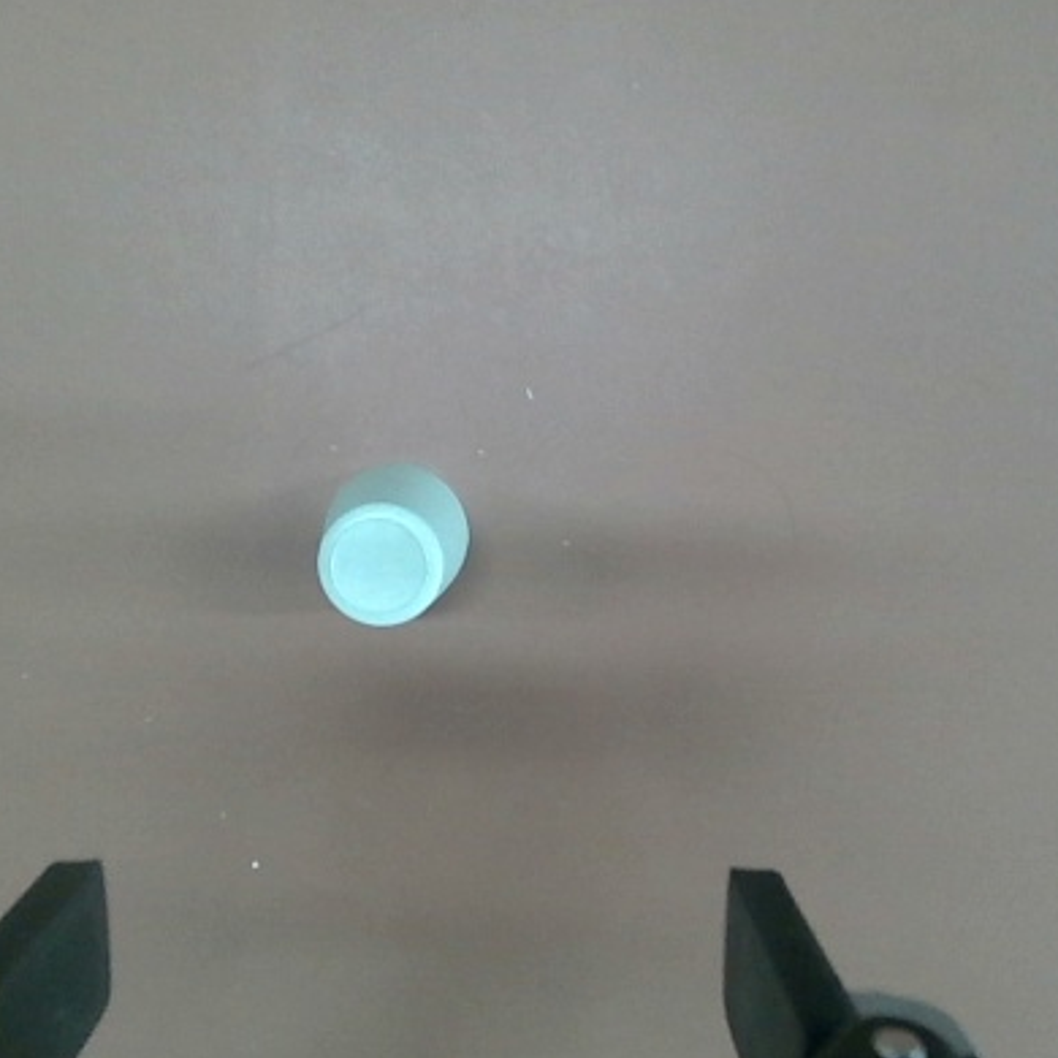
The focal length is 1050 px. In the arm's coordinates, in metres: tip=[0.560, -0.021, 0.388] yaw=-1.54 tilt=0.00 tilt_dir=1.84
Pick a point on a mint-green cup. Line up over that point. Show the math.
Mint-green cup: at (392, 546)
Spot straight below the gripper: (471, 539)
Offset right in the picture ≈ -0.034 m
Offset up in the picture ≈ 0.009 m
Picture right, in the arm's axes = (cos(yaw), sin(yaw)) = (cos(-1.54), sin(-1.54)) = (0.031, -1.000)
Picture up, in the arm's axes = (-sin(yaw), cos(yaw)) = (1.000, 0.031)
Move = offset right · picture right + offset up · picture up = -0.034 · (0.031, -1.000) + 0.009 · (1.000, 0.031) = (0.008, 0.034) m
New position = tip + move = (0.560, -0.021) + (0.008, 0.034) = (0.568, 0.013) m
Length of the move = √(0.008² + 0.034²) = 0.035 m
Lined up to begin with (within 0.02 m)? 0.035 ≥ 0.02, so no
